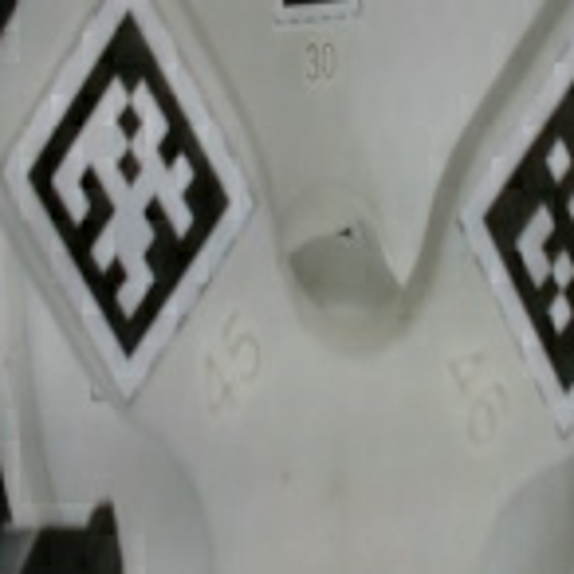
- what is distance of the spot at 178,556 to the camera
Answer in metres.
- About 0.213 m
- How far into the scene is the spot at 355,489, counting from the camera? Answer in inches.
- About 3.6 in
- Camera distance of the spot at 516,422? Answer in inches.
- About 3.5 in
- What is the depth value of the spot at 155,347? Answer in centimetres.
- About 9.0 cm
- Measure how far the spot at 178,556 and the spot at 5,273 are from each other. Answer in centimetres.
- About 7.4 cm
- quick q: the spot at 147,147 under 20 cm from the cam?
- Yes
